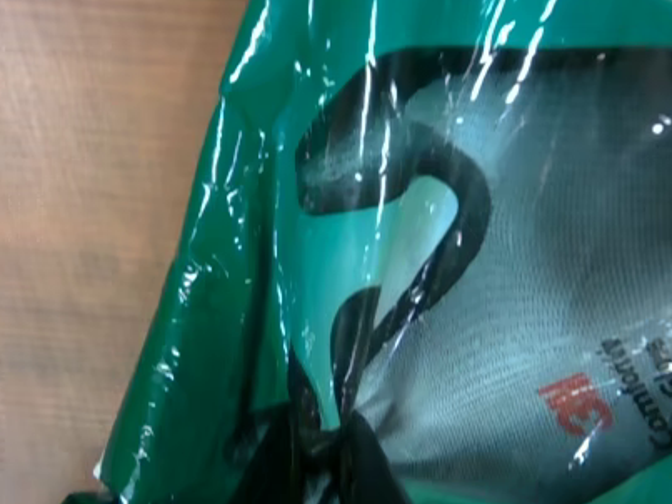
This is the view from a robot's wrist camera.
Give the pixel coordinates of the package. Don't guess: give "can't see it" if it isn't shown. column 542, row 262
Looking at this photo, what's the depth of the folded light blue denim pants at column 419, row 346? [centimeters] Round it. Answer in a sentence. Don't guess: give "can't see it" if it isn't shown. can't see it
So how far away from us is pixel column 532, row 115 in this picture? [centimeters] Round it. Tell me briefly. Close to 10 cm.
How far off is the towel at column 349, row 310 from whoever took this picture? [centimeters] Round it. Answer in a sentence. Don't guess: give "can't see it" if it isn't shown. can't see it
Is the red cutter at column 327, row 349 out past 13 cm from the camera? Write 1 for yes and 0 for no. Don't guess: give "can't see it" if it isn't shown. can't see it
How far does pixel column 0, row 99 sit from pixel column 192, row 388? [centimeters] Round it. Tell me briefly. 6 cm or so.
